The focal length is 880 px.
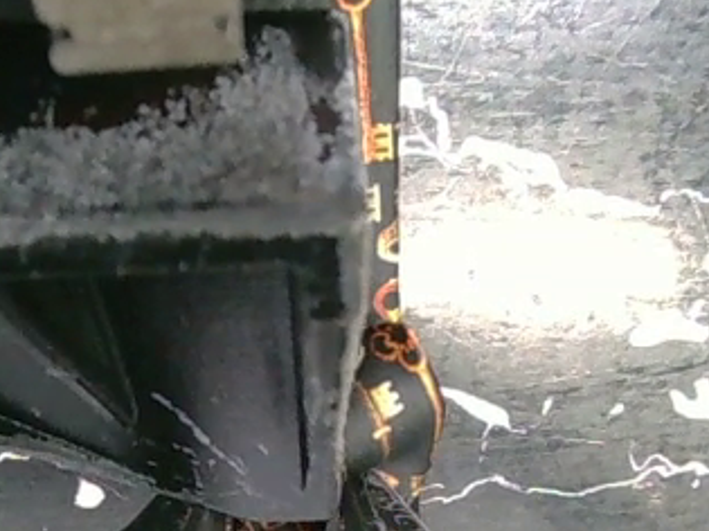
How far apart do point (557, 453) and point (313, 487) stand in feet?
0.271

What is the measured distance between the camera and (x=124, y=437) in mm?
89

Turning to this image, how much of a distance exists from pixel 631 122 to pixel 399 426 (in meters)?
0.065

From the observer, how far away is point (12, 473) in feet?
0.498

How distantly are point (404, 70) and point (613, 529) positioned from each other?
0.101 m

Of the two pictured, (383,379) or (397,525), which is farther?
(383,379)

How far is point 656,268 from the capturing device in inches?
6.34

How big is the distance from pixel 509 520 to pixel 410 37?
9.3cm

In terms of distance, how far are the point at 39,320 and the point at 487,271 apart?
0.102 meters

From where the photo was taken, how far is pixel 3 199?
0.047m

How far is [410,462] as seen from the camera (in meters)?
0.137

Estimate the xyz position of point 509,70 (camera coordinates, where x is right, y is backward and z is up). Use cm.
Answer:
(2.5, -14.7, 3.1)

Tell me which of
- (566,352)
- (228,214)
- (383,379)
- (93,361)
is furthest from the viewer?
(566,352)

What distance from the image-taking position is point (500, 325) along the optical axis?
159 millimetres

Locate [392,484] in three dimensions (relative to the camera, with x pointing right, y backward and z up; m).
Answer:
(0.006, -0.137, -0.035)

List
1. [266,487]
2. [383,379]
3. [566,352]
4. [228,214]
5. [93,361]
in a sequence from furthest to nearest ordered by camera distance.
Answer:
[566,352] > [383,379] > [266,487] > [93,361] > [228,214]

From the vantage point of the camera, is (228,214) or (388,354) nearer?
(228,214)

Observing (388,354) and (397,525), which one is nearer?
(397,525)

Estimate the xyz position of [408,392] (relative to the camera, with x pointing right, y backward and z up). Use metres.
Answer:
(0.008, -0.135, -0.020)

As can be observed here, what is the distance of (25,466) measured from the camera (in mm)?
152

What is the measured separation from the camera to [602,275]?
160 mm

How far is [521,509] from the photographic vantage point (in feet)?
0.562

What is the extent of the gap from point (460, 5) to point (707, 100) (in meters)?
0.046
